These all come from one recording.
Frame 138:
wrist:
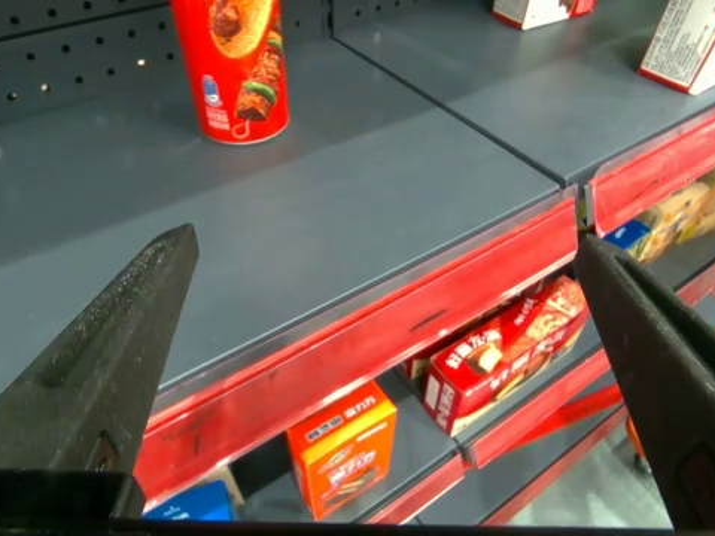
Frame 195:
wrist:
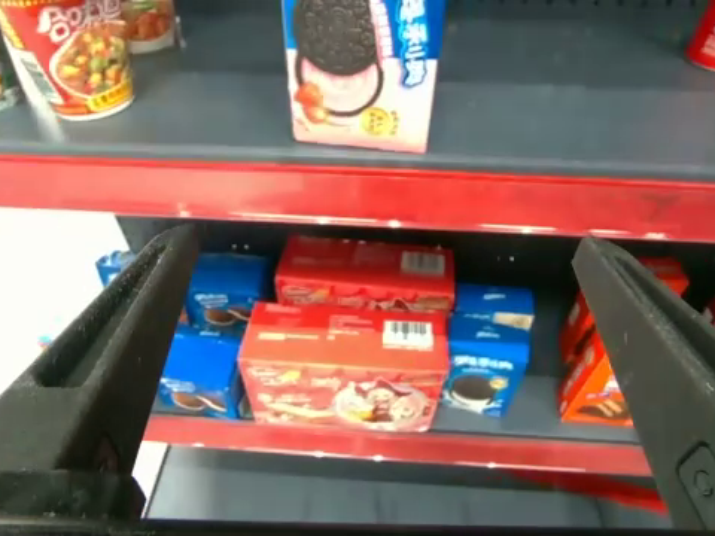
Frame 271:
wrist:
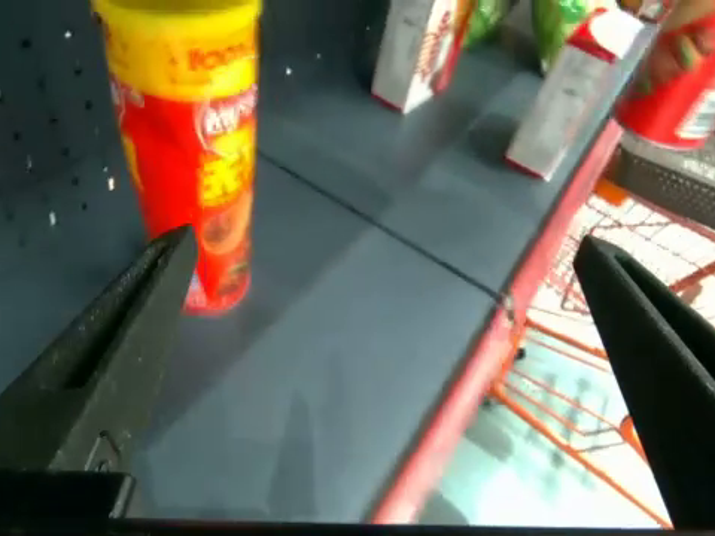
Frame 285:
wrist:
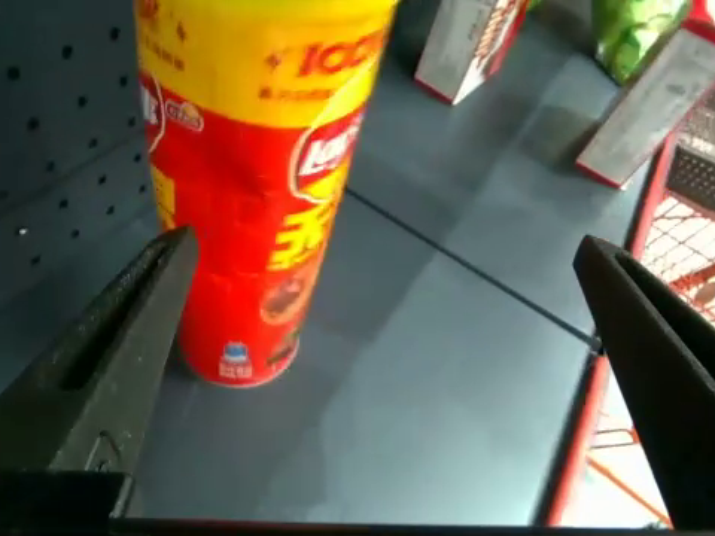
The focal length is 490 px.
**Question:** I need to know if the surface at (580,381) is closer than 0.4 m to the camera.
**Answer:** yes

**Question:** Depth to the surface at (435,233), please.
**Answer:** The surface at (435,233) appears at a camera distance of 0.360 m.

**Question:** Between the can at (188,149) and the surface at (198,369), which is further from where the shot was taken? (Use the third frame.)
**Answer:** Of the pair the surface at (198,369) and the can at (188,149), the one farther out is the surface at (198,369).

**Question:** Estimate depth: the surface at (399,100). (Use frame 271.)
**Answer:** The distance between the lens and the surface at (399,100) is 0.557 m.

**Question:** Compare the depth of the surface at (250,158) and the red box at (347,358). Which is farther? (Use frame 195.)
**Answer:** Checking the surface at (250,158) against the red box at (347,358), the farther from the camera turns out to be the red box at (347,358).

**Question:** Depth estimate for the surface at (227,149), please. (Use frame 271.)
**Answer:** The estimated depth of the surface at (227,149) from the camera is 0.251 m.

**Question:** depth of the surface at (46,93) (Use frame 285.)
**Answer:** The distance from the camera to the surface at (46,93) is 0.208 m.

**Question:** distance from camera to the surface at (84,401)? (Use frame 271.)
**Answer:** In camera coordinates, the surface at (84,401) has a depth of 0.073 m.

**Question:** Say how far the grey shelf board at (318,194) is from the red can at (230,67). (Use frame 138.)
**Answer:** A string stretched from the grey shelf board at (318,194) to the red can at (230,67) would measure 0.096 m.

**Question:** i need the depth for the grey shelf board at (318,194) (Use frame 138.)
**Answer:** Measured from the camera, the grey shelf board at (318,194) is 0.314 m away.

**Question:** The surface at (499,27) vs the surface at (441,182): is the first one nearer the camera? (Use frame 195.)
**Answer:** no

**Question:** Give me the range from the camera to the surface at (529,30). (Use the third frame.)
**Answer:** The surface at (529,30) sits 0.769 m from the camera.

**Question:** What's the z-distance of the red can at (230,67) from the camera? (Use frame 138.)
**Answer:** The estimated depth of the red can at (230,67) from the camera is 0.307 m.

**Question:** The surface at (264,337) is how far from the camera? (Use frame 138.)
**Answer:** The distance from the camera to the surface at (264,337) comes out to 0.238 m.

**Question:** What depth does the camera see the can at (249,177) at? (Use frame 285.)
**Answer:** The can at (249,177) appears at a camera distance of 0.145 m.

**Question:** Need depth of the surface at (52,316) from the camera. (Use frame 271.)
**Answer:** The depth of the surface at (52,316) is 0.318 m.

